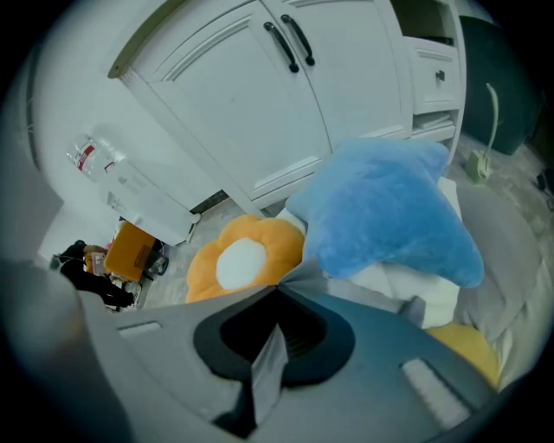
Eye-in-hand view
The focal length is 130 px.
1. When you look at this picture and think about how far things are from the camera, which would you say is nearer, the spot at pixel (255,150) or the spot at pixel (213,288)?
The spot at pixel (213,288)
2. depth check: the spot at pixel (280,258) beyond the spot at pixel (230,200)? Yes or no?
No
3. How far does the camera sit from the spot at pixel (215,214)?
0.962 m
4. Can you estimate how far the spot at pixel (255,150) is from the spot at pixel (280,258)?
0.248 m
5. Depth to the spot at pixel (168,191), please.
0.871 m
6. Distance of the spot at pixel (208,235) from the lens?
0.863 m
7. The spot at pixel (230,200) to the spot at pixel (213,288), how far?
0.825 m
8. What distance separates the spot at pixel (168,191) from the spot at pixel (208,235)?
0.529 m
